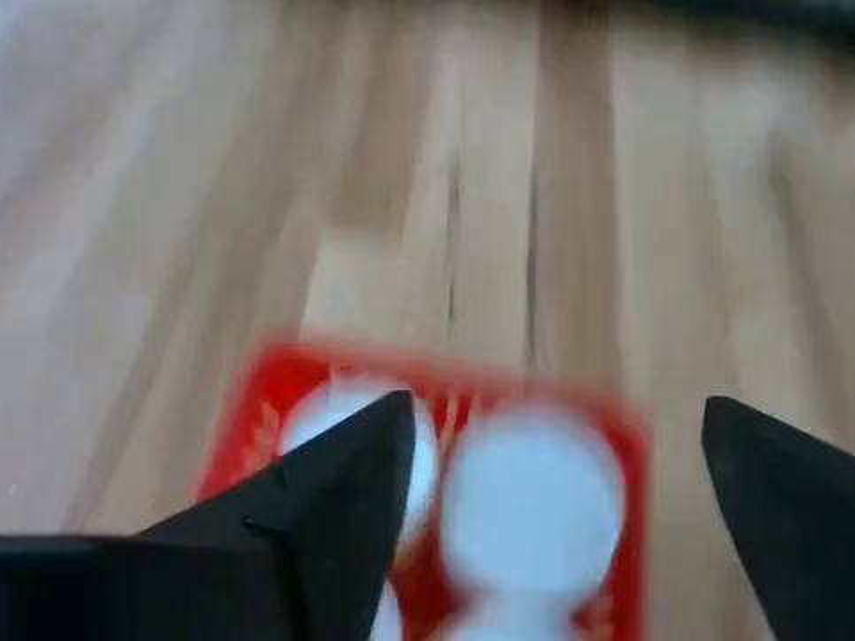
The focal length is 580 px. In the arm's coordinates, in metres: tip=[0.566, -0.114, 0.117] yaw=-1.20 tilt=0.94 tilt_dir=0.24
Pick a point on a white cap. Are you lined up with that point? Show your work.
White cap: pixel (533, 515)
Spot straight below the gripper: (537, 476)
Offset right in the image: about -0.001 m
Offset up in the image: about -0.009 m
Image right, in the arm's axes = (cos(yaw), sin(yaw)) = (cos(-1.20), sin(-1.20)) = (0.362, -0.932)
Image up, in the arm's axes = (-sin(yaw), cos(yaw)) = (0.932, 0.362)
Move = offset right * image right + offset up * image up = -0.001 * (0.362, -0.932) + (-0.009) * (0.932, 0.362) = (-0.009, -0.002) m
New position = tip + move = (0.566, -0.114) + (-0.009, -0.002) = (0.557, -0.116) m
Distance to move = sqrt((-0.009)^2 + (-0.002)^2) = 0.009 m
Lined up (within 0.02 m)? 0.009 < 0.02, so yes
